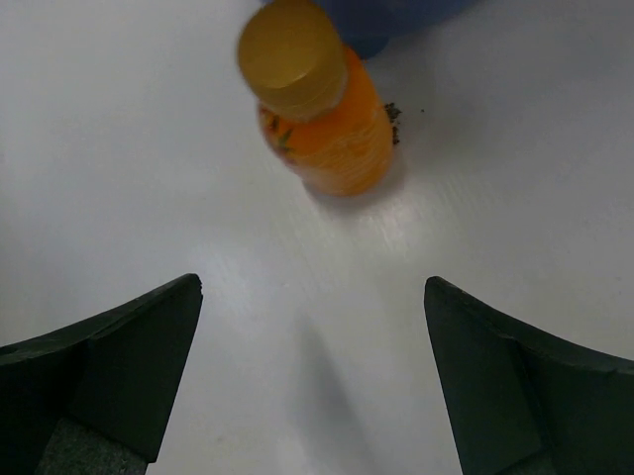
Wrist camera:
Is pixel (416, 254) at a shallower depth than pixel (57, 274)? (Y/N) Y
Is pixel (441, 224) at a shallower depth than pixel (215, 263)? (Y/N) Y
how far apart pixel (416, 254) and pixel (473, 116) 9.2 cm
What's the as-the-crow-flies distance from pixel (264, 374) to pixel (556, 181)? 21.1 cm
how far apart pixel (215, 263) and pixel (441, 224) 15.2 cm
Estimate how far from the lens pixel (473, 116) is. 23.6 cm
